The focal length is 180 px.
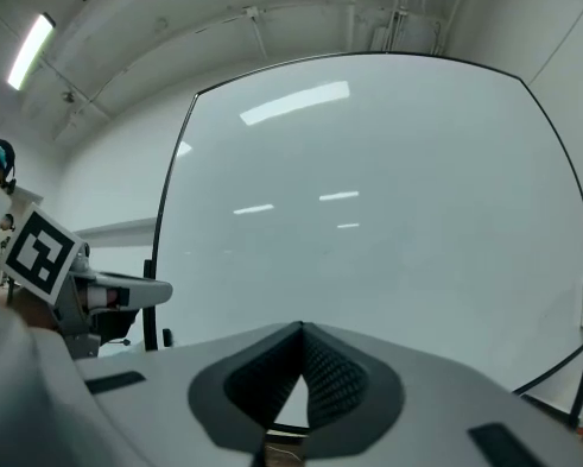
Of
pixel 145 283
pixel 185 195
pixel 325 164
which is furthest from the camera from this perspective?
pixel 185 195

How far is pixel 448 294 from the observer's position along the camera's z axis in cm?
19.3

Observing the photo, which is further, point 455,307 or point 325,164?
point 325,164

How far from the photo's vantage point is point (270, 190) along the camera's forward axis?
0.315m

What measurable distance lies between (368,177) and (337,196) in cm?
6.0

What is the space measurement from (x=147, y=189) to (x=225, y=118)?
100.7cm

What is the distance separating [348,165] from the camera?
0.281 m

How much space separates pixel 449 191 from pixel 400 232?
10.3cm

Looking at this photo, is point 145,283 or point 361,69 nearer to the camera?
point 145,283

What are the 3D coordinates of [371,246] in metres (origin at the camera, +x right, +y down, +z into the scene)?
(0.117, 0.020, 0.249)

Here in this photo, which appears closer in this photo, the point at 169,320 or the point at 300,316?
the point at 300,316

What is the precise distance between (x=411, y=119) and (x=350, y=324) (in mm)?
360

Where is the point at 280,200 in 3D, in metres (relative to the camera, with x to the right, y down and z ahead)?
(-0.019, -0.057, 0.305)

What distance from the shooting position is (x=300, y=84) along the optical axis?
0.346m

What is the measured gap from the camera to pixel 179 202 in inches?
14.92

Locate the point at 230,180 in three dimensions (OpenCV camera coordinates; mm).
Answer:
(-123, -107, 346)

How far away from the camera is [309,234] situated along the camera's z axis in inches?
11.03

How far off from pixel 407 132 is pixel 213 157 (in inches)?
15.64

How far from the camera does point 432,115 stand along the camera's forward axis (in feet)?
0.777

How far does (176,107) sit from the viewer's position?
1191 millimetres

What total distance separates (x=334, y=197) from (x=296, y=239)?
0.091m

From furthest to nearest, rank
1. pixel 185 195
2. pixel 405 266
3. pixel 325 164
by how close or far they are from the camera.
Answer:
pixel 185 195
pixel 325 164
pixel 405 266

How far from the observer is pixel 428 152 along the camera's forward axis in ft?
0.754
